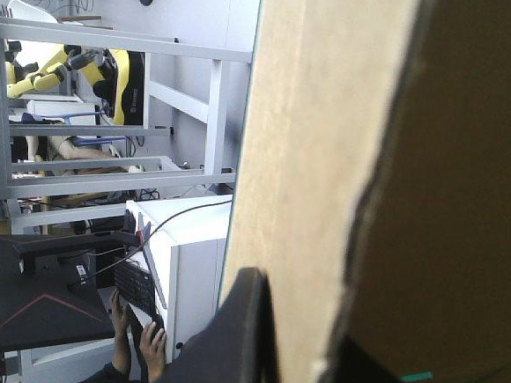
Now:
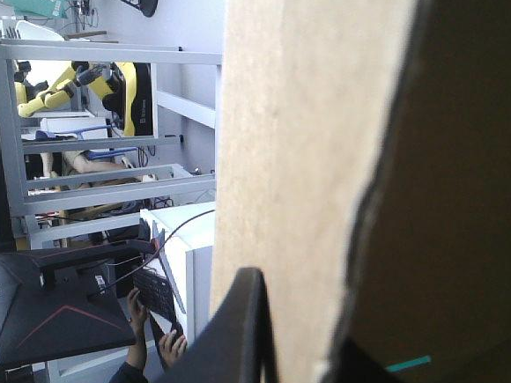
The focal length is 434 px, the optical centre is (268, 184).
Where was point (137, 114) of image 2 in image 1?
[128, 102]
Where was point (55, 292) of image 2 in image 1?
[35, 280]
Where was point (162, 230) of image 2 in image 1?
[148, 223]
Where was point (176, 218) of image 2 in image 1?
[163, 212]
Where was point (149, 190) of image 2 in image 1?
[135, 181]
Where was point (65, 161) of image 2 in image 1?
[51, 146]
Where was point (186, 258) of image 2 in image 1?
[171, 253]
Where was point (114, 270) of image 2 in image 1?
[95, 261]
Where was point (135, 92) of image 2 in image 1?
[127, 81]
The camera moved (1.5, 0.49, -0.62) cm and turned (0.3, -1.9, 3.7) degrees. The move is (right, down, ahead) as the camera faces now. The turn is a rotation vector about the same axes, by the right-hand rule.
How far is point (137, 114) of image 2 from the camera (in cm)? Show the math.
Match in image 1: (128, 102)
Lens distortion: small
With the camera's turn undone = (128, 102) rotated by (-0.3, 1.9, -3.7) degrees = (139, 114)
Shift in x = 139 - 137 = 2 px, too small to triangulate
Depth by eye ≈ 291.2 cm
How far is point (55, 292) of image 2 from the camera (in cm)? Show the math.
Match in image 1: (35, 280)
Lens distortion: small
With the camera's turn undone = (35, 280) rotated by (-0.3, 1.9, -3.7) degrees = (60, 295)
Shift in x = 60 - 55 = 5 px, too small to triangulate
Depth by eye ≈ 132.0 cm
